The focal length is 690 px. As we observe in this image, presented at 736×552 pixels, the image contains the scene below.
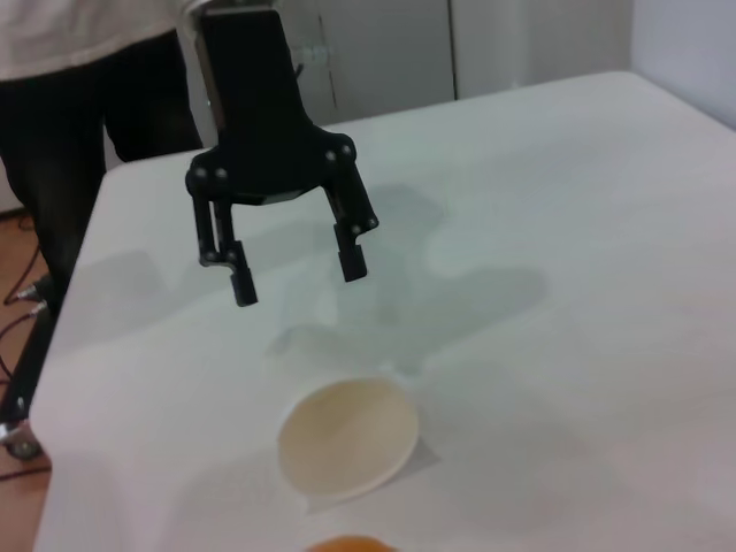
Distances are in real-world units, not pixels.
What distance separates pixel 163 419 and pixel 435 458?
0.17m

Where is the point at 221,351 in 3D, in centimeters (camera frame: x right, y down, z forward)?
(-10.7, 5.1, 48.5)

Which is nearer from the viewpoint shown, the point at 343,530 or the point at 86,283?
the point at 343,530

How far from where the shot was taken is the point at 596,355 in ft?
1.46

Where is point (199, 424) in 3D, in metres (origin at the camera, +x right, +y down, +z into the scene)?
(-0.108, 0.090, 0.429)

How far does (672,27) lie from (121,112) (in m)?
0.96

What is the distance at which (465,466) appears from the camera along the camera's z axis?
38.4 centimetres

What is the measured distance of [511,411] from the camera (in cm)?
41.4

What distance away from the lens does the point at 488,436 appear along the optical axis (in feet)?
1.31

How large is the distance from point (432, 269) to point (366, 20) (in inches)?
48.19

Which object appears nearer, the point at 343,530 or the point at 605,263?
the point at 343,530

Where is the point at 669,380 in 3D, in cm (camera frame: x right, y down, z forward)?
(17.7, 6.1, 42.4)

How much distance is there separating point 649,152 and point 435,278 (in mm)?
283

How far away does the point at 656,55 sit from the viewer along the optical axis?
31.45 inches

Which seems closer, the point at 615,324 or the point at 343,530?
the point at 343,530

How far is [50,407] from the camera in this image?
454mm

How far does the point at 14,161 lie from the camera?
4.129 feet

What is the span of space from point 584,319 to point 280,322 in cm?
21.4

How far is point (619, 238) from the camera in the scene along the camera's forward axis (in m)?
0.55

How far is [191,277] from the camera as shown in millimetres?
564

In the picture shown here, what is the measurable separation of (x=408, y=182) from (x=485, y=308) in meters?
0.21

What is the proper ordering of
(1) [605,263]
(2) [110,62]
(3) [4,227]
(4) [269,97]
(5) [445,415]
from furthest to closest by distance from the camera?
(3) [4,227] > (2) [110,62] > (1) [605,263] > (5) [445,415] > (4) [269,97]

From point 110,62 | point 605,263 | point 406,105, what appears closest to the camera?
point 605,263
